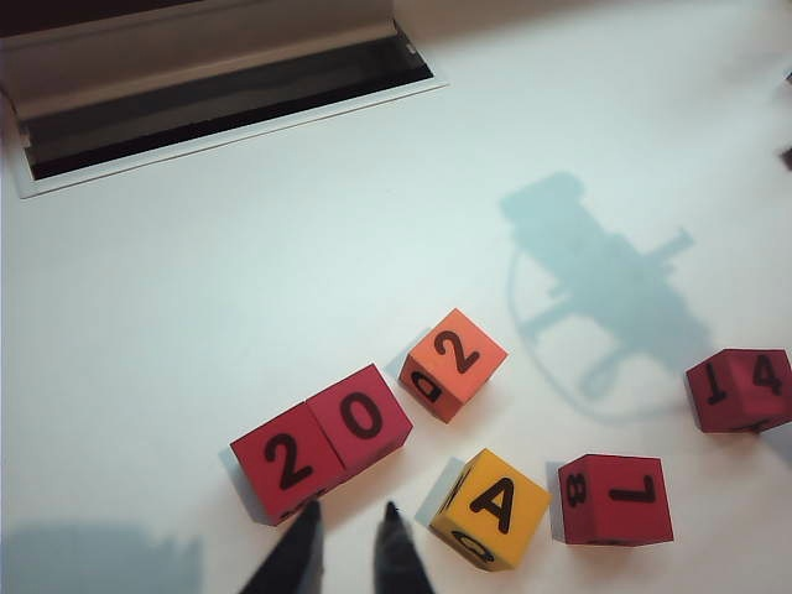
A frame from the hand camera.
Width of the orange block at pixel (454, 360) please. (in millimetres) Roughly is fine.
71 mm

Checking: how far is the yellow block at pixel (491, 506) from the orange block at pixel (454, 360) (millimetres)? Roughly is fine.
95 mm

